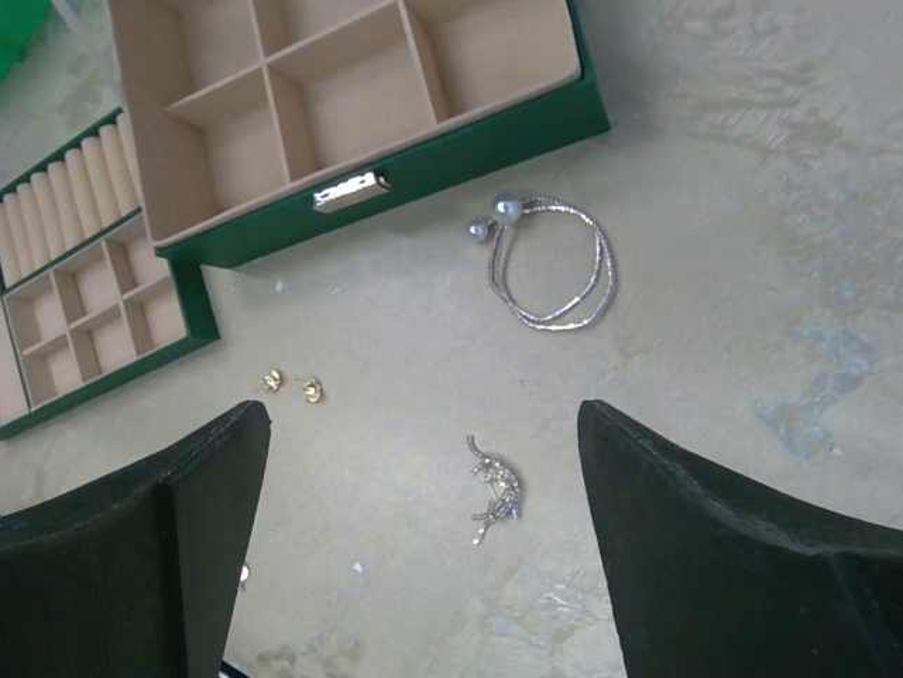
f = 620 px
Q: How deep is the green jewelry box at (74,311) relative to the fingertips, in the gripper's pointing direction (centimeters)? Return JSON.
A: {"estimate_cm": 19.3}
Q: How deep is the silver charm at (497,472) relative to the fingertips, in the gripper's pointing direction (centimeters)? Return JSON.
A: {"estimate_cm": 6.3}
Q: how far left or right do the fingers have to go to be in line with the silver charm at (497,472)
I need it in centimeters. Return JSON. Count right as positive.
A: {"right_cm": 3.7}
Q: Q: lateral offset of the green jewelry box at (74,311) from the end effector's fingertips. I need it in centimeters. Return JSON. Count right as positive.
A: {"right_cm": -23.6}
